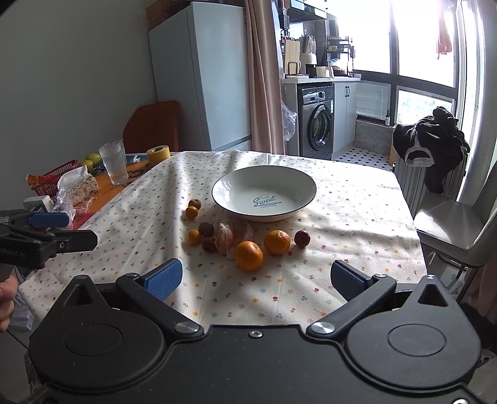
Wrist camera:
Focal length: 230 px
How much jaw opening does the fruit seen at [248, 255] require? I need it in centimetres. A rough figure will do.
about 4 cm
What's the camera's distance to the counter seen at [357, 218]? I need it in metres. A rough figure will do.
about 0.40 m
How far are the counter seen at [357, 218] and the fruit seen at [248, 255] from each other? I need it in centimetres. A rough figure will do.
about 22 cm
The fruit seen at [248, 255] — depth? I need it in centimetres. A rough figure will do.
about 31 cm
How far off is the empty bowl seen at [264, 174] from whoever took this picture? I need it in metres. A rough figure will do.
about 0.53 m
